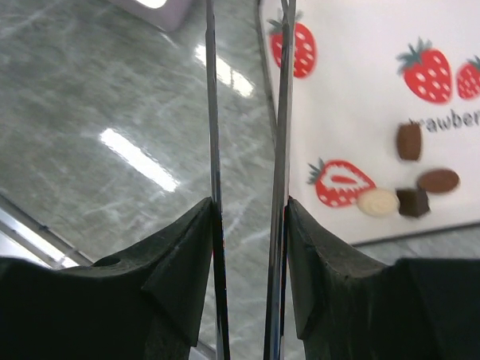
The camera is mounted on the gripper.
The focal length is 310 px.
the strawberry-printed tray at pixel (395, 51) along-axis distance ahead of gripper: 8 inches
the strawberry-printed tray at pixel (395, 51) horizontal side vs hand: Right
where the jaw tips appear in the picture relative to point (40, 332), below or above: Above
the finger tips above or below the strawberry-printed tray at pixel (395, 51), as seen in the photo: Below
